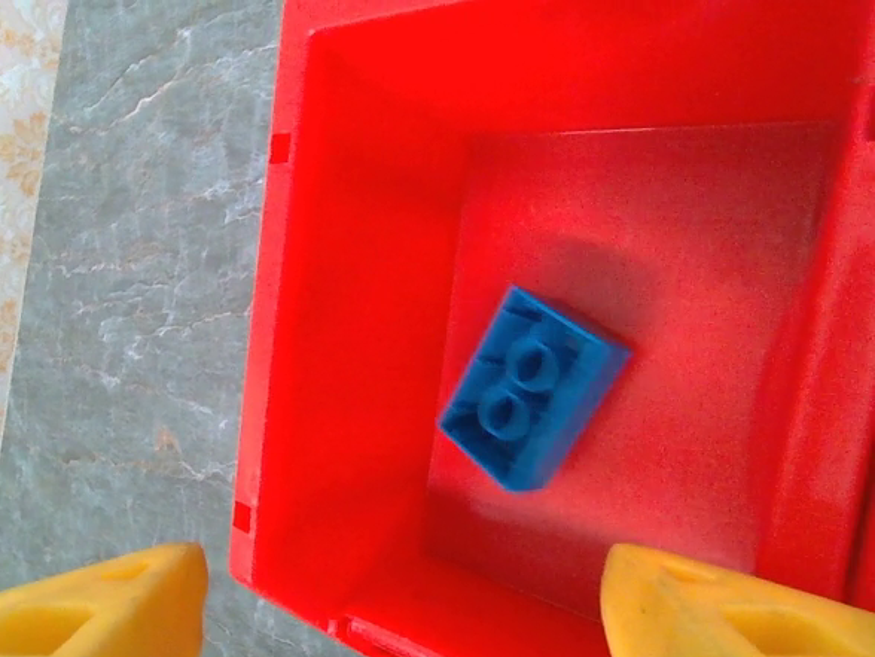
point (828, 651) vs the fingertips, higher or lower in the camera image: lower
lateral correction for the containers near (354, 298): left by 1.4 cm
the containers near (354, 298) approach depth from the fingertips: 7.8 cm
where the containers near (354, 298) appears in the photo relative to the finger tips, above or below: above
